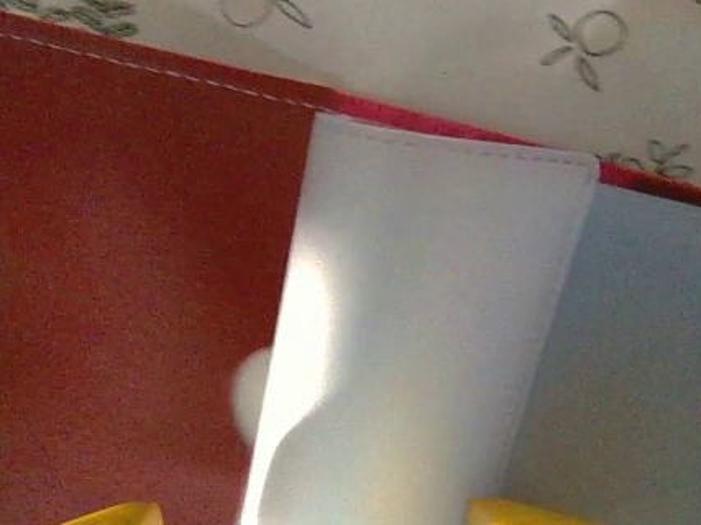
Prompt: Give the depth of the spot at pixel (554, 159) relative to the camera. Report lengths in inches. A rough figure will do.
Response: 3

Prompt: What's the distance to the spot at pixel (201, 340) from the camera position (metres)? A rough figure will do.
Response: 0.10

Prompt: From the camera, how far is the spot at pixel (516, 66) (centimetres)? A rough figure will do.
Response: 9

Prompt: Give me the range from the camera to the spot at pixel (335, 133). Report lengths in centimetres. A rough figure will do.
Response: 9

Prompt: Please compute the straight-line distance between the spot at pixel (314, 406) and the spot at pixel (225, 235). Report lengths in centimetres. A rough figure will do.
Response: 3

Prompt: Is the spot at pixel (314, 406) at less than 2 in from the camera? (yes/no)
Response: no

